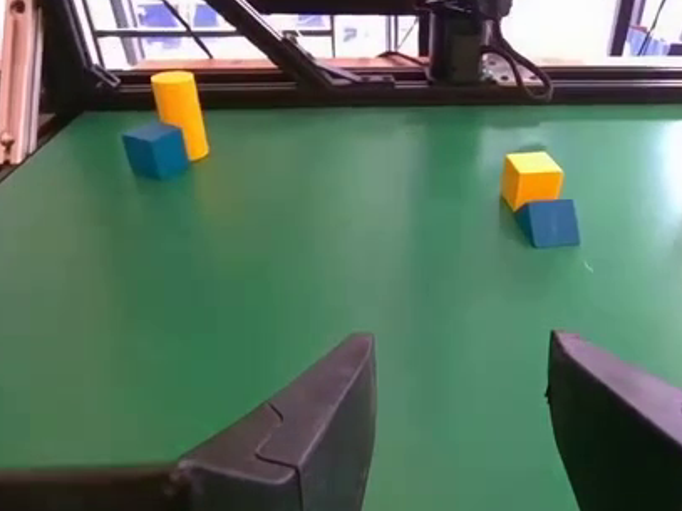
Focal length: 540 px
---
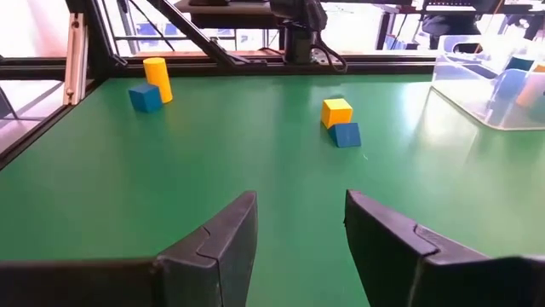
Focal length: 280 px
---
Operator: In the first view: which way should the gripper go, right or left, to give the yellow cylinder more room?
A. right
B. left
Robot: A
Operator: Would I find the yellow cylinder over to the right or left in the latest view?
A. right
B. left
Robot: B
